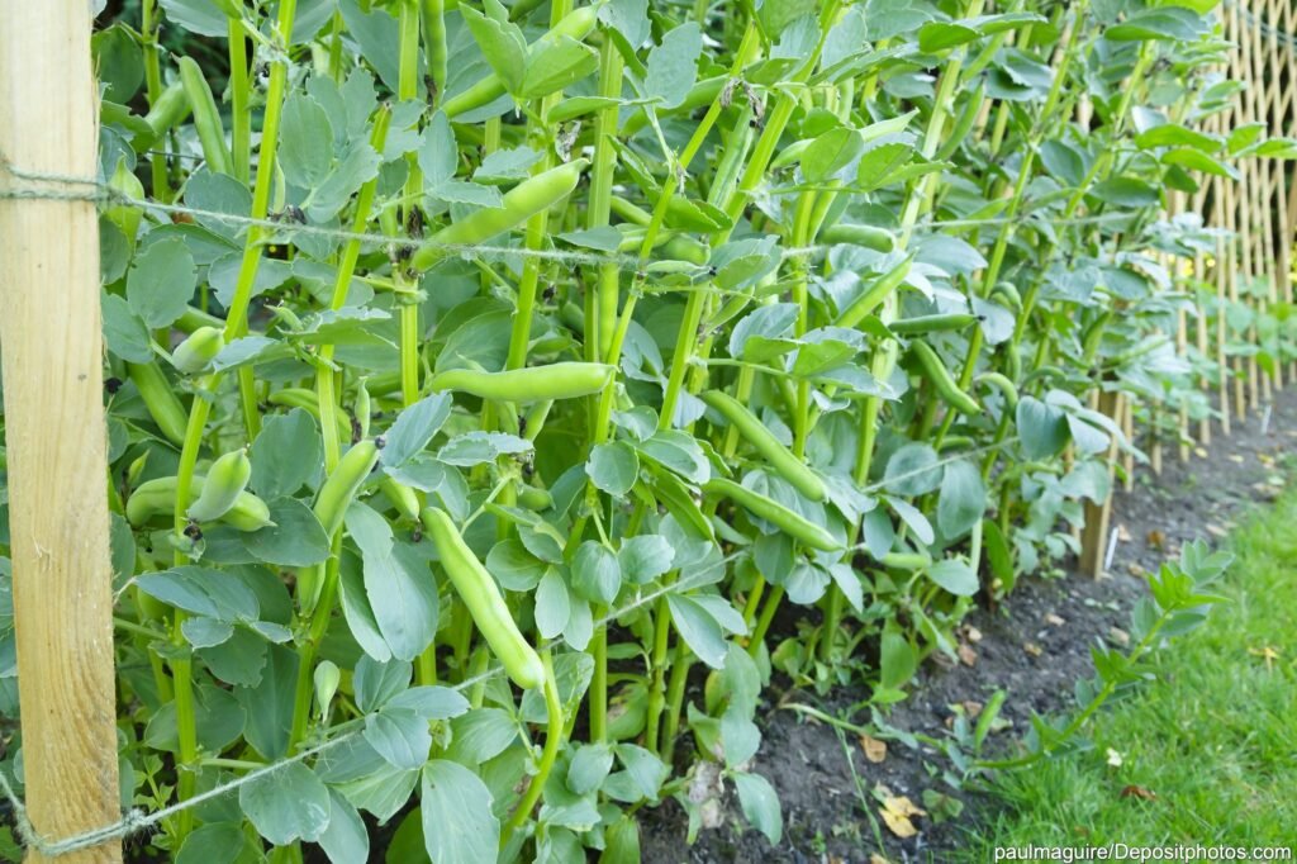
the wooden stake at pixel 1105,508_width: 0.04 m
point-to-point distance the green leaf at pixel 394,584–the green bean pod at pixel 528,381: 0.16 m
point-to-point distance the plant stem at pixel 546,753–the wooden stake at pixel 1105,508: 1.30 m
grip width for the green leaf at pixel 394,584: 0.05 m
